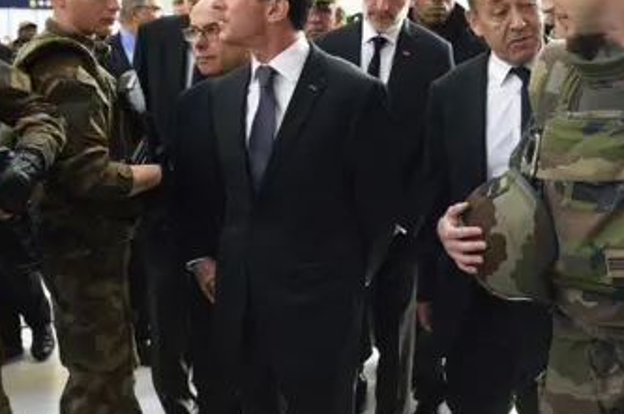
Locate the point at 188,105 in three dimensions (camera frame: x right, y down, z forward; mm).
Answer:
(-361, -299, 2283)

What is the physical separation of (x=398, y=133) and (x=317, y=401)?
79 centimetres

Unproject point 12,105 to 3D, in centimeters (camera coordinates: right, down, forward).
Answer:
(-81, -28, 216)

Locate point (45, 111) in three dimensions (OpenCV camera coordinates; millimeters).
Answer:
(-724, -264, 2155)

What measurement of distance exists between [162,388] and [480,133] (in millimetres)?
1826

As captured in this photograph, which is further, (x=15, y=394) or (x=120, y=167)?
(x=15, y=394)

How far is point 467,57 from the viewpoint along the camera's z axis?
3328mm

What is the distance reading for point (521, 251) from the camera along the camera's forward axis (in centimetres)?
153

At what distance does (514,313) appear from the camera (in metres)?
2.03

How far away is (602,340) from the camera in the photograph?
156 cm

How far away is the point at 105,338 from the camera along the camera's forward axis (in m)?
2.39

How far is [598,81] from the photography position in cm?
150

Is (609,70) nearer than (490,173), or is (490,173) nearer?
(609,70)

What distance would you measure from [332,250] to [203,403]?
993 mm

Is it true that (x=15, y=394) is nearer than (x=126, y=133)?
No

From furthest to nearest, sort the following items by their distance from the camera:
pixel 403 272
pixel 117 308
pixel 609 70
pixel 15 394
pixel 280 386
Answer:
pixel 15 394 → pixel 403 272 → pixel 117 308 → pixel 280 386 → pixel 609 70

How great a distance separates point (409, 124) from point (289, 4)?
0.97 meters

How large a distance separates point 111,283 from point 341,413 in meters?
0.83

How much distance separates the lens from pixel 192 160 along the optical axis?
2.27 metres

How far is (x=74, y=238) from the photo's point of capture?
7.65ft

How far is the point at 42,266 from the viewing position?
7.78 ft

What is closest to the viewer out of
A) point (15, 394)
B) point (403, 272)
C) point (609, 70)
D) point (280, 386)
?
point (609, 70)

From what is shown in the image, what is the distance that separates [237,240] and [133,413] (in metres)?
0.84
